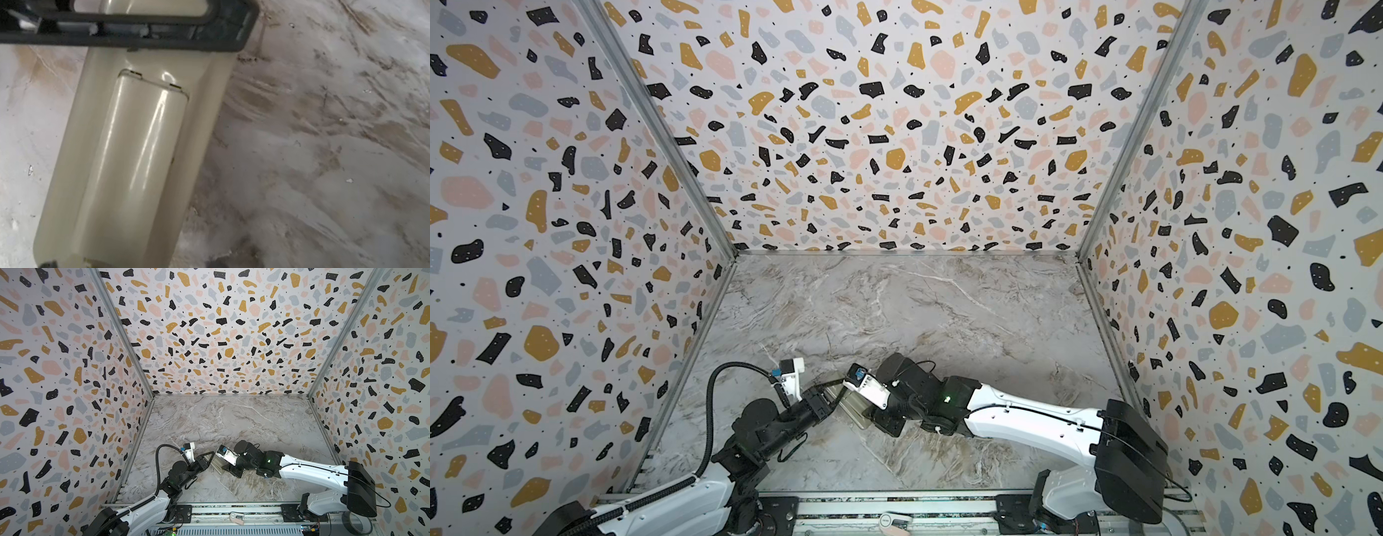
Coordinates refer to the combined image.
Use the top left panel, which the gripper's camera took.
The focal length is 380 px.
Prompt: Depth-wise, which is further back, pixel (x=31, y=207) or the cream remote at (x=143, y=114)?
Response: pixel (x=31, y=207)

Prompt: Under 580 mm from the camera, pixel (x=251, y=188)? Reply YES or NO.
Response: YES

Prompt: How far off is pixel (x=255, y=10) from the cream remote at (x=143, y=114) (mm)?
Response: 45 mm

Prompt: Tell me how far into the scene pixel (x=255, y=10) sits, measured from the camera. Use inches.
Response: 4.4 in

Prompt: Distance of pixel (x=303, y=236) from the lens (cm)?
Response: 25.7 cm

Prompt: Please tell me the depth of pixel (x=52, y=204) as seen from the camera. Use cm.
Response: 12.8 cm

